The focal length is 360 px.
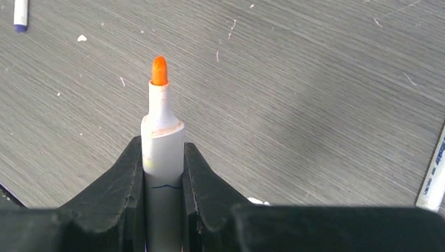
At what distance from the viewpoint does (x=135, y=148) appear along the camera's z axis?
12.6 cm

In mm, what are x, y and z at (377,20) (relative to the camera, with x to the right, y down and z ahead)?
(115, -79, 283)

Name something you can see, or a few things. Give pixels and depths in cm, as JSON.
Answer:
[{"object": "orange-tipped pen", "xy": [159, 98], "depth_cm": 9.9}]

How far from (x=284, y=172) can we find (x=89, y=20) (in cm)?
23.5

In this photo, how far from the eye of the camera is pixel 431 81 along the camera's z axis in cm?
27.8

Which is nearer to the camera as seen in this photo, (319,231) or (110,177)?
(319,231)

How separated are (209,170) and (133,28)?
258mm

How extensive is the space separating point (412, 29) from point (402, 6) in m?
0.018

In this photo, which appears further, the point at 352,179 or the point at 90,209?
the point at 352,179

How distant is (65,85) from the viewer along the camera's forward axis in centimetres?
35.2

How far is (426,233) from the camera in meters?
0.036

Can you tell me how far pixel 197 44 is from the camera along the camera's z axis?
12.46 inches

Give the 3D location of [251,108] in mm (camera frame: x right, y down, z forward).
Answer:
(23, -15, 309)

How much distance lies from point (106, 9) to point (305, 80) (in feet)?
0.649

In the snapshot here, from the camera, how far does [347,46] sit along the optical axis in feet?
0.949

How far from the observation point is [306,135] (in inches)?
11.79

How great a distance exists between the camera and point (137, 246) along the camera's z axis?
0.088 metres
